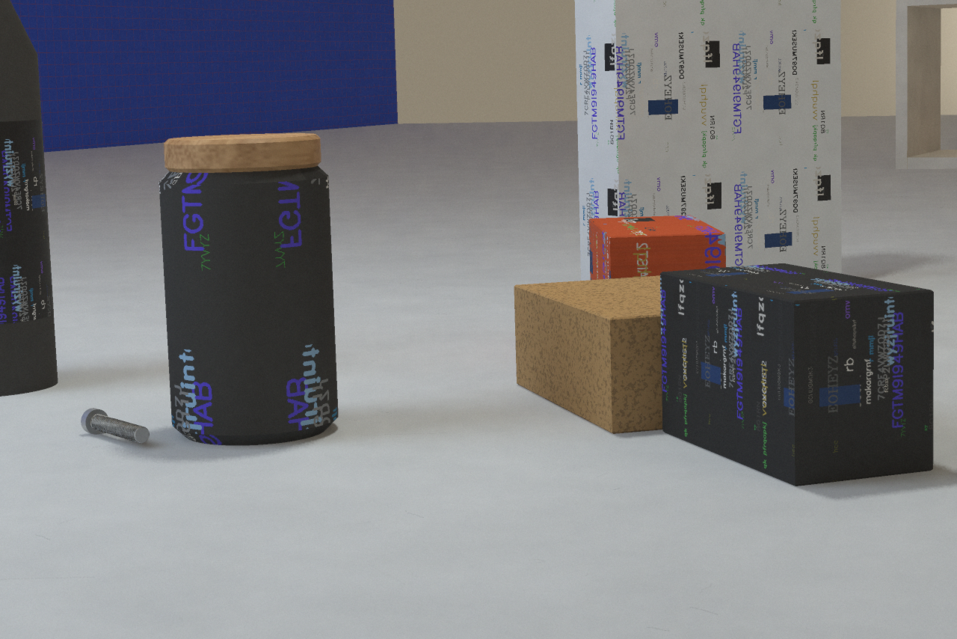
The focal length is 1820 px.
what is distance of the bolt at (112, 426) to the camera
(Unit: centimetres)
86.4 cm
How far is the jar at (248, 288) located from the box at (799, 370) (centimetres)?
25.9 cm
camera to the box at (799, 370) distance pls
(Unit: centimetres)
72.6 cm
